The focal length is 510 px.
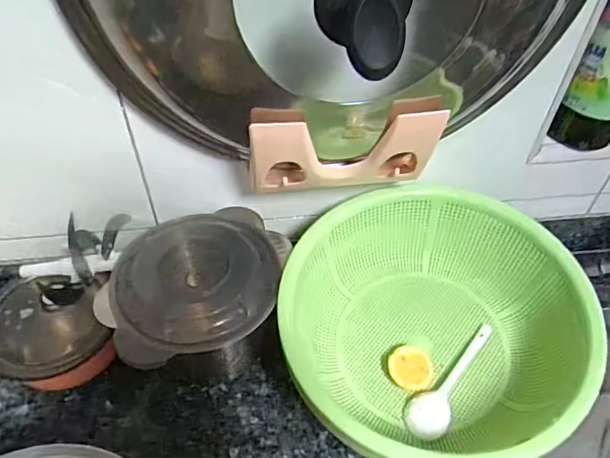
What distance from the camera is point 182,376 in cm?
62.8

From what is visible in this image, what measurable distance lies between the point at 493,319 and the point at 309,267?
0.242 meters

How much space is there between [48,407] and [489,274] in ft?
1.862

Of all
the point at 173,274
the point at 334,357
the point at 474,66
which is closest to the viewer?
the point at 474,66

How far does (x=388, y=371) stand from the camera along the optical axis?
23.43 inches

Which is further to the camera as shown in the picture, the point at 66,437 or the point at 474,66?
the point at 66,437

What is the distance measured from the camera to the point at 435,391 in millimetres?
580

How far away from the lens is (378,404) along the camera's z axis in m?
0.571

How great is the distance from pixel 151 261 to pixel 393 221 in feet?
0.983

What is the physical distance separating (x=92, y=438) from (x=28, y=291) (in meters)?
0.188

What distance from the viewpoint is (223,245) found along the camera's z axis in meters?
0.579

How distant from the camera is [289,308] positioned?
1.783ft

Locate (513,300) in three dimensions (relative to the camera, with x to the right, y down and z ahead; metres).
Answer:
(0.257, 0.087, 0.625)

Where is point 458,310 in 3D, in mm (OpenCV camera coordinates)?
(198, 105, 654)

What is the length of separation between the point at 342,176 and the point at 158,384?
1.122 feet

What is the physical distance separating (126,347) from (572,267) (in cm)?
47.9

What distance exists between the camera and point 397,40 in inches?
12.86

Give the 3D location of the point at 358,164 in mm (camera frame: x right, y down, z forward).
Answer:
(54, -65, 515)

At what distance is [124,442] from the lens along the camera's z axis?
1.916ft

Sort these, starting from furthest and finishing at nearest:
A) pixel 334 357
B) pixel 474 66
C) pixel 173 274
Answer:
1. pixel 334 357
2. pixel 173 274
3. pixel 474 66

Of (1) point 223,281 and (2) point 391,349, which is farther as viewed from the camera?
(2) point 391,349

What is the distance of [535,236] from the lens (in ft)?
1.979

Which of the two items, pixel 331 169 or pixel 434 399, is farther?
pixel 434 399
